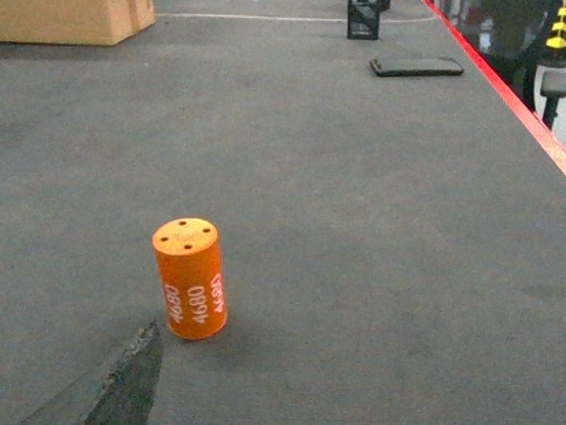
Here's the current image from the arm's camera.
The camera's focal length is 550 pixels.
| camera depth of the surface at (140, 138) | 77.3 centimeters. |
| front-most of the surface at (54, 145), the surface at (482, 233) | The surface at (482, 233). |
| Distance (the surface at (357, 62), the surface at (482, 233)) | 64.8 centimeters. |
| viewer distance to the surface at (208, 176) | 66.3 centimeters. |
| distance camera to the surface at (357, 62) | 110.3 centimeters. |
| farther of the surface at (497, 359) and the surface at (404, 70) | The surface at (404, 70). |
| measured distance the surface at (140, 138) to the surface at (208, 176) | 16.3 centimeters. |
